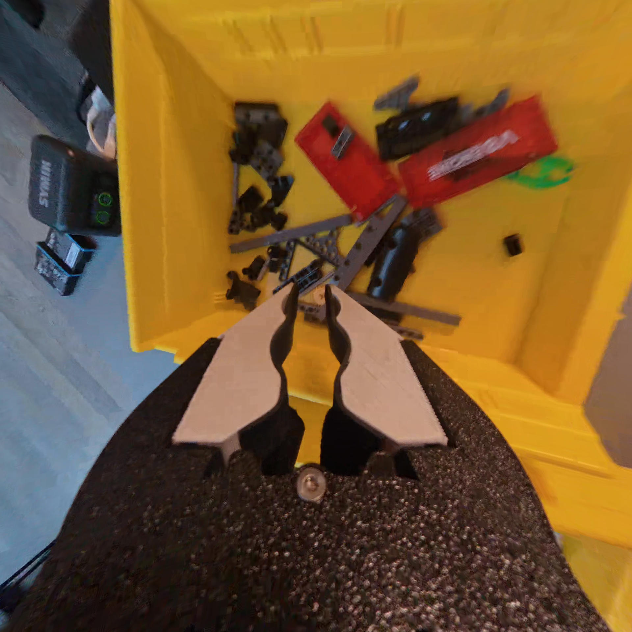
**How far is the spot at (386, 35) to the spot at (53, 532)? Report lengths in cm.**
291.7 cm

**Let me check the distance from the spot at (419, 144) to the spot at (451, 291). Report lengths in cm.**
11.3 cm

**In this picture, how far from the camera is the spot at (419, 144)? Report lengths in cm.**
19.4 cm

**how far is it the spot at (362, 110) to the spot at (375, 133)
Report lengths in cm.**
2.0 cm

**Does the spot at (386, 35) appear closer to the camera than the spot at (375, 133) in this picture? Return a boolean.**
true

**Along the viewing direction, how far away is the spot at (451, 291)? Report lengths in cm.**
21.4 cm

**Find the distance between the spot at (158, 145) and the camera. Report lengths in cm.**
17.4 cm

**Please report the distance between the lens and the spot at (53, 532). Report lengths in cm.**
178.2 cm

